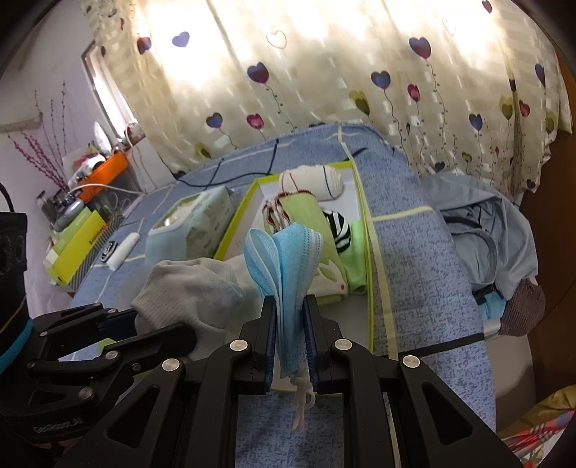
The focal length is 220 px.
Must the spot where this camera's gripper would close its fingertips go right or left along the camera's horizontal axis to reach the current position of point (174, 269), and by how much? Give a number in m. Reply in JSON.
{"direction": "left", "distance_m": 0.069}

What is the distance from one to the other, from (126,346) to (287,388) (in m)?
0.114

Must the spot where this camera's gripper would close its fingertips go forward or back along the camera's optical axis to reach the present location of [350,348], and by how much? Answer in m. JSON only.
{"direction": "back", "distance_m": 0.055}

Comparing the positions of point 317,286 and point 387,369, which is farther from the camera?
point 317,286

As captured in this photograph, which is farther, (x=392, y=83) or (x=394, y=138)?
(x=394, y=138)

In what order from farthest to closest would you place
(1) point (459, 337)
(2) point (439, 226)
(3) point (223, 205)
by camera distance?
(3) point (223, 205) > (2) point (439, 226) > (1) point (459, 337)

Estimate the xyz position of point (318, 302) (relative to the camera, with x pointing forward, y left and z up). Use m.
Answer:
(0.164, -0.024, -0.044)

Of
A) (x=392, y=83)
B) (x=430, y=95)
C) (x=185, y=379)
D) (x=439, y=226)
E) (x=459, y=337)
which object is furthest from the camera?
(x=430, y=95)

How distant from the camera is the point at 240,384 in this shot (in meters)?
0.065

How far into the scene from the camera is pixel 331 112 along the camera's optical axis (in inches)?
19.28

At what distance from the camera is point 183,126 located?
52.5cm

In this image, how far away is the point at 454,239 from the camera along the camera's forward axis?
435 mm

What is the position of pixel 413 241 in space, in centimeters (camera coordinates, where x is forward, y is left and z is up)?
(19.8, -12.7, 0.4)

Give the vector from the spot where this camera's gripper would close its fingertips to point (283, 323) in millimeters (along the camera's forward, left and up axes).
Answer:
(-23, 3, -3)

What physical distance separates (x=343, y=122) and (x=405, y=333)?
0.534 metres

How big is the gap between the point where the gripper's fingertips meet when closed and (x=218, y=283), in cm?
4.5

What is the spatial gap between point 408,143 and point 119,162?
978 millimetres

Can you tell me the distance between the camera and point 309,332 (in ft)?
0.288

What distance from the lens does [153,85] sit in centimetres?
40.6

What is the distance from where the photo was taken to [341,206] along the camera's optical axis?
0.271 m

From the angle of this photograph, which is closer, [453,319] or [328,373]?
[328,373]

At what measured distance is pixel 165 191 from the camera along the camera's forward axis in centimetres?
59.7

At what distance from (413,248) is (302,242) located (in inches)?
5.32

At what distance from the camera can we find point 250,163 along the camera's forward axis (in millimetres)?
496

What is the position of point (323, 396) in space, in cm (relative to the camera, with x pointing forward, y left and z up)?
(13.1, -2.6, -10.9)

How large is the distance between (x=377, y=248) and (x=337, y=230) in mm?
47

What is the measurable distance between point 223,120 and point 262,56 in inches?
8.26
